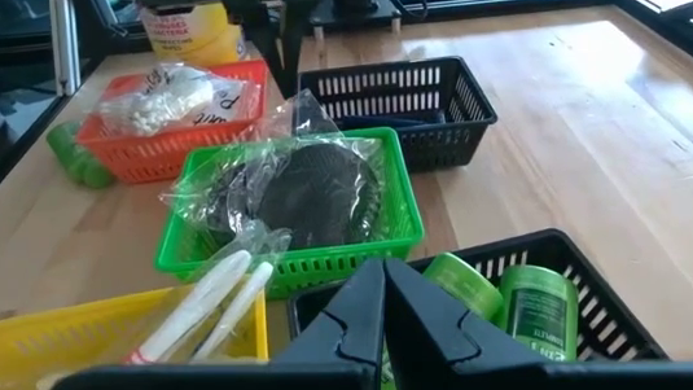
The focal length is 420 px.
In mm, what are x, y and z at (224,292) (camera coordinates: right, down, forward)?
(-56, 45, 192)

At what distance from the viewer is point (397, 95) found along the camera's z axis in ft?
1.330

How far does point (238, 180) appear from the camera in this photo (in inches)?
10.94

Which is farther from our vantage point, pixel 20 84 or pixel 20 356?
pixel 20 84

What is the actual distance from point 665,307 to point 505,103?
0.796 feet

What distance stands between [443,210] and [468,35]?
0.330 metres

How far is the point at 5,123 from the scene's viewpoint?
50.1 centimetres

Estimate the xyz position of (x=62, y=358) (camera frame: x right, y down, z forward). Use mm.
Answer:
(-152, 87, 221)

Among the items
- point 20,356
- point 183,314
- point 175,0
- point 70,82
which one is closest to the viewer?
point 183,314

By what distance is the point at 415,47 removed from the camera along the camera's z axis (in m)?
0.540

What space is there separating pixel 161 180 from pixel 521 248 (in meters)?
0.305

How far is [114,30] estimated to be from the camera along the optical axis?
1.915 feet

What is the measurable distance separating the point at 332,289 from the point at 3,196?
0.351 metres

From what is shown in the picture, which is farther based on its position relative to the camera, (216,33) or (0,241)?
(216,33)

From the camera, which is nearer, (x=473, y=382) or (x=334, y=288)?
(x=473, y=382)

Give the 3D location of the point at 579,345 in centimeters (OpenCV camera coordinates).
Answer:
(12.1, 7.8, 21.4)

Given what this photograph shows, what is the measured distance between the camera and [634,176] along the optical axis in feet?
1.098

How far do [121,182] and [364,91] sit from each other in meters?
0.241

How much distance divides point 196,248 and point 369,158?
13.0 centimetres

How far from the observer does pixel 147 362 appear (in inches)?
7.03

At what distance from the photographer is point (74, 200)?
369 millimetres

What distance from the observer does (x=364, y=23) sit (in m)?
0.583

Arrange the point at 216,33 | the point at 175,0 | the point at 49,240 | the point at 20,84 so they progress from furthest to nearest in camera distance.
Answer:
the point at 20,84 > the point at 216,33 > the point at 49,240 > the point at 175,0
